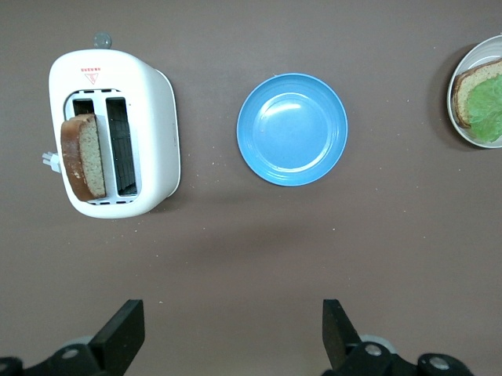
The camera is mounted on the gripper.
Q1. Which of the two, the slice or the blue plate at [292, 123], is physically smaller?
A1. The slice.

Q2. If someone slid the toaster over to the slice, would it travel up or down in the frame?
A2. Down.

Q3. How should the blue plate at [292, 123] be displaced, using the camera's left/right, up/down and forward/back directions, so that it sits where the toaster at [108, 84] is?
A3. Left by 253 mm, up by 11 mm, back by 173 mm.

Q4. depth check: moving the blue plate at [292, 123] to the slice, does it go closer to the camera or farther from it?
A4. Closer.

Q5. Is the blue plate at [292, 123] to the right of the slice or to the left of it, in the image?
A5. Right.

